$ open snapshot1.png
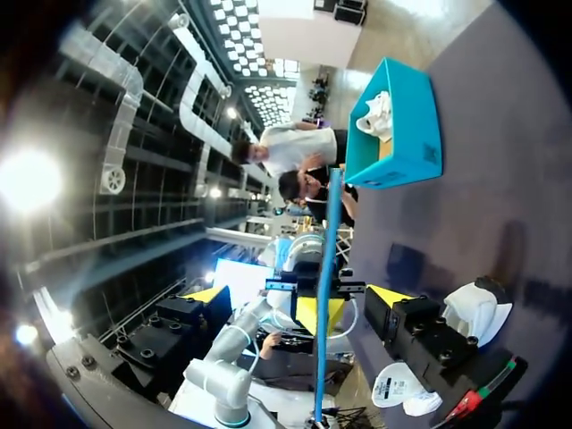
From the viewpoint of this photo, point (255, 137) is 7.65 m away.
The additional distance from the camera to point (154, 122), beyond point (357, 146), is 2.73 m.
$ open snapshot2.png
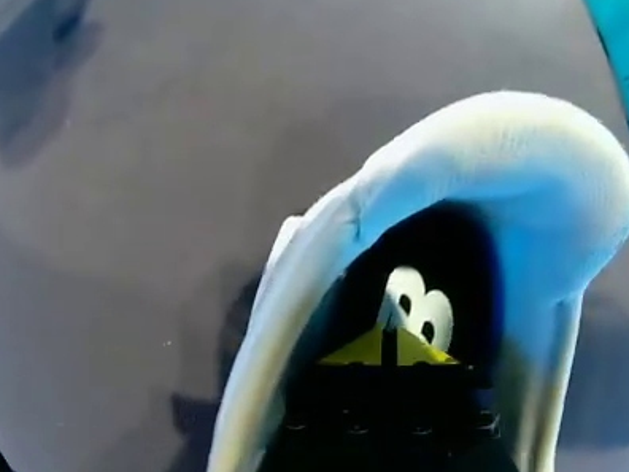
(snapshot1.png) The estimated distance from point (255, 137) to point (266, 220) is 3.76 m.
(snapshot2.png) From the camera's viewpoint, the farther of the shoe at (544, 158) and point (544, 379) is point (544, 379).
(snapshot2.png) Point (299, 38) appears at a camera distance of 0.18 m.
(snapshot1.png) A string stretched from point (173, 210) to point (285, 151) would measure 5.34 m.
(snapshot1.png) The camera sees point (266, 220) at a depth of 7.41 m.
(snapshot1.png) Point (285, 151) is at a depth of 1.40 m.
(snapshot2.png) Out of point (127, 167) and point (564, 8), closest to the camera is point (127, 167).
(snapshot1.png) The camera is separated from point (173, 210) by 5.05 m.
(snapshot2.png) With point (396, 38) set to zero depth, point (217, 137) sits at -0.03 m.
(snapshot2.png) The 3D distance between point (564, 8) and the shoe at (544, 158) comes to 0.43 m.
